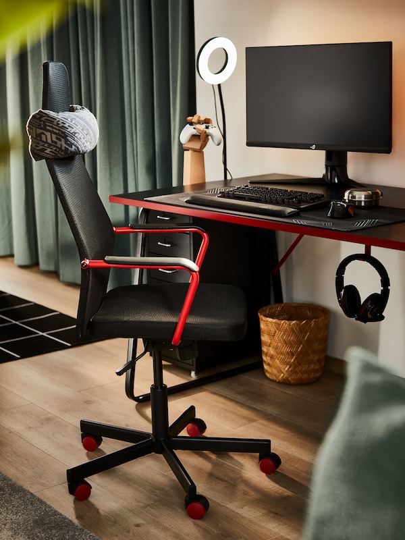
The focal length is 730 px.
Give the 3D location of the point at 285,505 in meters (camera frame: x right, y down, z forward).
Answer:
(0.22, 0.63, 1.95)

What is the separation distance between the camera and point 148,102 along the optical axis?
139 inches

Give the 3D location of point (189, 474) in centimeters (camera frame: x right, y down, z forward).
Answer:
(-4, 59, 209)

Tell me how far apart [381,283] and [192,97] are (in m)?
1.43

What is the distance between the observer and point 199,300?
2.01 m

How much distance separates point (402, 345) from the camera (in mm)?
2652

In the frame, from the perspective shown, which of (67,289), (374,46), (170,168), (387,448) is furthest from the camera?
(67,289)

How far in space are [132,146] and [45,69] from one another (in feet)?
6.23

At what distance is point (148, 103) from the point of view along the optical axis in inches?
139

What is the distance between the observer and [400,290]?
104 inches

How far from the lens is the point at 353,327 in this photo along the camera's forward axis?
2838 mm

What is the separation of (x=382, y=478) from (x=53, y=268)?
4289mm

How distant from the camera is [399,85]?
100.0 inches

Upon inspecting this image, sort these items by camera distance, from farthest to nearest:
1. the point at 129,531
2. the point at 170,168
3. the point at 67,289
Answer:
the point at 67,289
the point at 170,168
the point at 129,531

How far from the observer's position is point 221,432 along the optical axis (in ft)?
7.74

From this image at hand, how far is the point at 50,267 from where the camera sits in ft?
14.8

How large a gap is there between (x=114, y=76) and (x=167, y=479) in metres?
2.38

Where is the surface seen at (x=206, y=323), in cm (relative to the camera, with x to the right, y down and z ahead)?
(1, 14, 184)

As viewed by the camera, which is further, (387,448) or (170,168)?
(170,168)

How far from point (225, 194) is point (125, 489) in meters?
0.98

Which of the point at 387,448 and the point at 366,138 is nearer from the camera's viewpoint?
the point at 387,448

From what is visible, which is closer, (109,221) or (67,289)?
(109,221)

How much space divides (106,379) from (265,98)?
4.06 ft
